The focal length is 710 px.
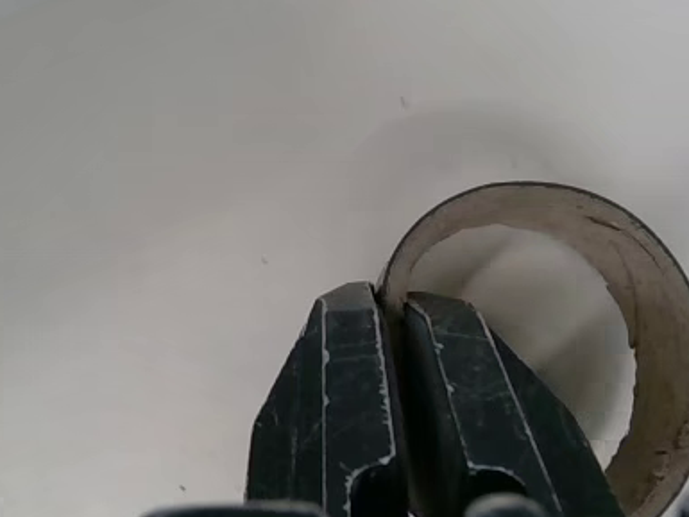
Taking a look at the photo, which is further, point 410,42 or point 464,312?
point 410,42

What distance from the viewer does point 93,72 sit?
0.420 feet

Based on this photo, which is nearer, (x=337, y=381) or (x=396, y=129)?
(x=337, y=381)

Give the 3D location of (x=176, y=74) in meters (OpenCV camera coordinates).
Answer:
(-0.031, -0.034, 0.130)

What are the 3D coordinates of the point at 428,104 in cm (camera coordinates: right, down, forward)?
(1.6, -2.9, 13.3)

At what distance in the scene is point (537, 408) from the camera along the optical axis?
0.071m

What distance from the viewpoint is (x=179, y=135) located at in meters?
0.128

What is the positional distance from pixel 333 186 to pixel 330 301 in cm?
2.6

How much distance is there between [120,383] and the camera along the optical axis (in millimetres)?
119

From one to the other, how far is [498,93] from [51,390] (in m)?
0.097

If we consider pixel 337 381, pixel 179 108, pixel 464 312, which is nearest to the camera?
pixel 337 381

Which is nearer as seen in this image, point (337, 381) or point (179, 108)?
point (337, 381)

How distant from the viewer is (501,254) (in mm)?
129

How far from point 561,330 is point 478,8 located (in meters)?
0.065

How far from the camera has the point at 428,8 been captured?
138mm

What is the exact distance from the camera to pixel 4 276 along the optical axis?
12.0 cm

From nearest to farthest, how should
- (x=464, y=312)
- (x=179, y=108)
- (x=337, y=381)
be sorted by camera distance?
(x=337, y=381) → (x=464, y=312) → (x=179, y=108)

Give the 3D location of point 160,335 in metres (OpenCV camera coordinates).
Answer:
(-0.032, 0.013, 0.121)

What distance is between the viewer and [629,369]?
122 mm

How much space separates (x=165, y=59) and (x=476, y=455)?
0.317ft

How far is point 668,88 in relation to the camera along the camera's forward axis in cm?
13.9

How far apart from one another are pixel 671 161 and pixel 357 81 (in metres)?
0.062

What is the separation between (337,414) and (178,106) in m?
0.079
